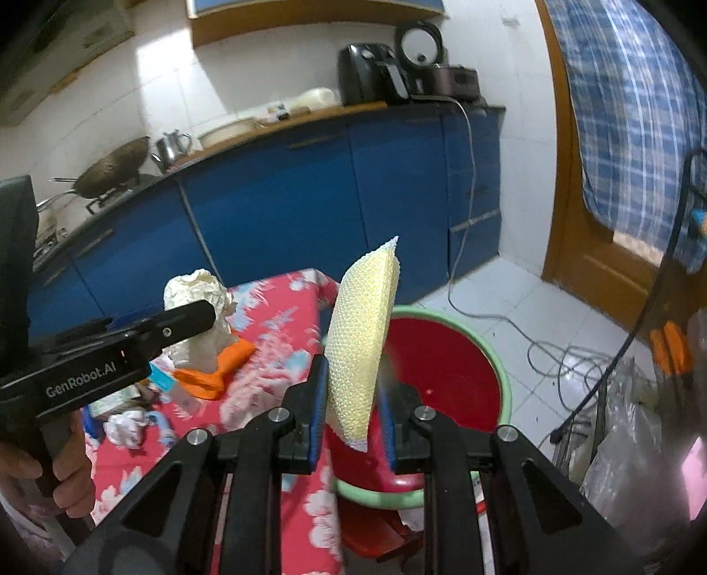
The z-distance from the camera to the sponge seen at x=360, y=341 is 11.0 cm.
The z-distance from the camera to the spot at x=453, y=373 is 36.8 cm.
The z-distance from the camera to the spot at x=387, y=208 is 85.3 cm.
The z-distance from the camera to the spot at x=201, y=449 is 5.9 cm.
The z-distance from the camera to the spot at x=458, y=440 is 6.4 cm.
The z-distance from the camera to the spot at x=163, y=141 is 70.8 cm.
